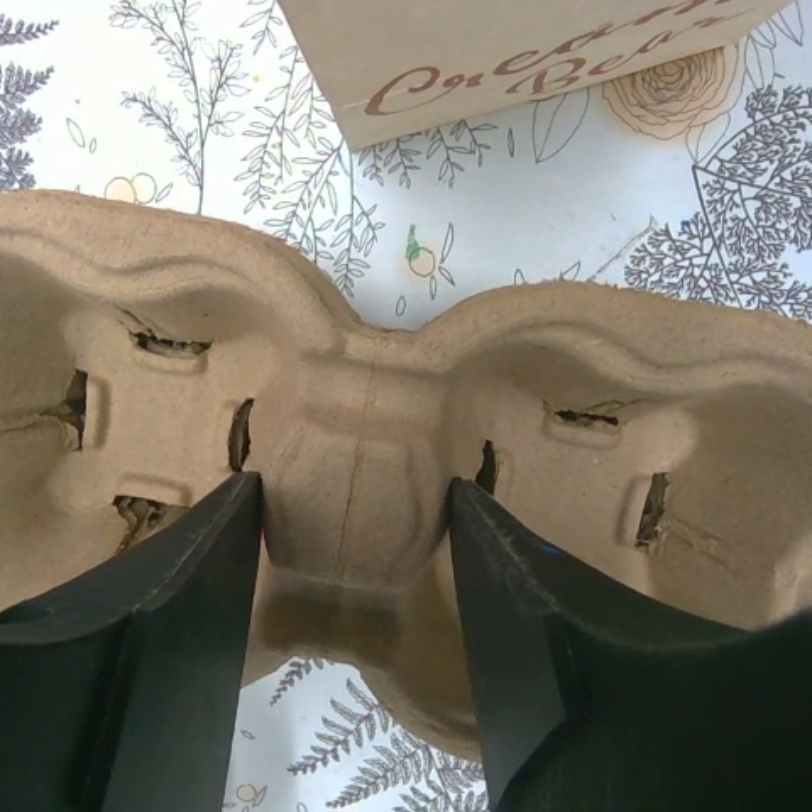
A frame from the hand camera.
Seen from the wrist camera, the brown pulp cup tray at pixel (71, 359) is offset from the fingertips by 3 inches left.
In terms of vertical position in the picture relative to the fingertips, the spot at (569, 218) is further up.
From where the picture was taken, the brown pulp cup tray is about 7 inches away.
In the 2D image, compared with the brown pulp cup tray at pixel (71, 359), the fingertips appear lower.
